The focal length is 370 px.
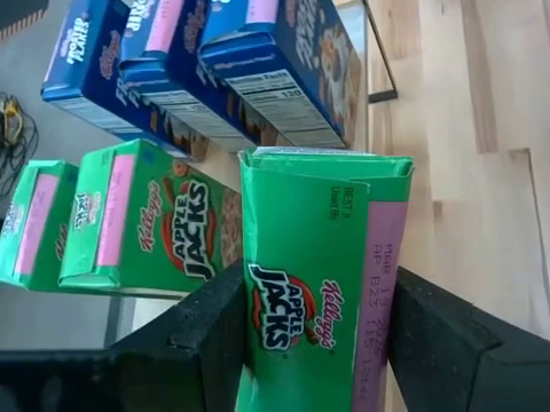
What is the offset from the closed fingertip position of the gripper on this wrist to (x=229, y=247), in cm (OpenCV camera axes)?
(-4.1, 0.8, 13.6)

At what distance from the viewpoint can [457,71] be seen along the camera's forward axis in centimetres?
39.1

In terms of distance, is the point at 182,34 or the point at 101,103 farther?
the point at 101,103

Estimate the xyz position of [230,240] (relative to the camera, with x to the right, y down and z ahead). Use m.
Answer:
(-0.029, 0.023, 0.248)

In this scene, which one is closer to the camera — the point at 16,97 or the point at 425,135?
the point at 425,135

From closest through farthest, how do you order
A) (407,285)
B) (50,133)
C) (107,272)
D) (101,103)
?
(407,285), (107,272), (101,103), (50,133)

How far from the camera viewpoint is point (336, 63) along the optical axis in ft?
0.749

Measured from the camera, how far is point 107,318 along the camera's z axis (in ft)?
5.513

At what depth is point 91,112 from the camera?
0.808 feet

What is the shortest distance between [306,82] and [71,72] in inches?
5.71

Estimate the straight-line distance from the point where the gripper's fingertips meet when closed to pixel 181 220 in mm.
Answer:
117

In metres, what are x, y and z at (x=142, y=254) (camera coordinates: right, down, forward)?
(-0.064, 0.024, 0.180)

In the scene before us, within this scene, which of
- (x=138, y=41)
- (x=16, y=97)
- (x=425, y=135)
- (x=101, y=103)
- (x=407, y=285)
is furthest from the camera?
(x=16, y=97)

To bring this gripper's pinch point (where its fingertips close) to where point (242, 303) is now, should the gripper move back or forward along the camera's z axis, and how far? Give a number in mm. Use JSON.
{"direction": "back", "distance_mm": 22}

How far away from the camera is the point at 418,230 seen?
1.204ft

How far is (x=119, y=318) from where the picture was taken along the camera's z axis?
1.645 meters

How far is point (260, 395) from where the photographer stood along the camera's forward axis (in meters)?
0.090

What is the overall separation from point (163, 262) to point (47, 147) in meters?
2.531

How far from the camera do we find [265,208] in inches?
3.29

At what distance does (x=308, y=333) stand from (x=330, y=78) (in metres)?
0.173

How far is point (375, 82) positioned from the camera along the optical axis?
1.412 feet

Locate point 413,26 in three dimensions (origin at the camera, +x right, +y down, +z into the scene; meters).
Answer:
(0.160, -0.208, 0.428)

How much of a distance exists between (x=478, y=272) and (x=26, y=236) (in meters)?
0.348

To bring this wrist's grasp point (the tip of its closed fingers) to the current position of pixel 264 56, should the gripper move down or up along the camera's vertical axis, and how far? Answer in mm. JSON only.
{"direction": "up", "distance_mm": 89}

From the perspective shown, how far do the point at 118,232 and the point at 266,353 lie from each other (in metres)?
0.111

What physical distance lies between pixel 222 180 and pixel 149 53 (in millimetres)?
130

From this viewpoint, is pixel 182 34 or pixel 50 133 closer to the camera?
pixel 182 34
